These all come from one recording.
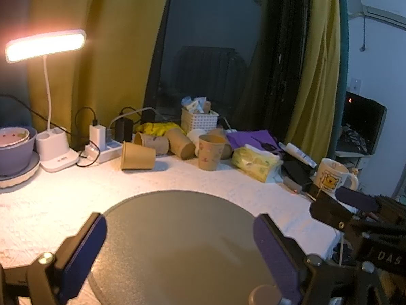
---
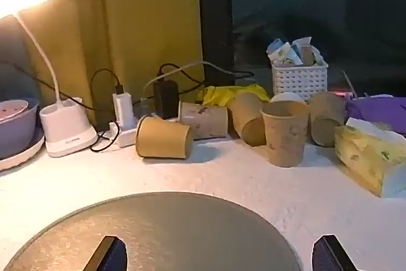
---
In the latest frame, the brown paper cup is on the right.
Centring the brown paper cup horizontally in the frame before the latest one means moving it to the right.
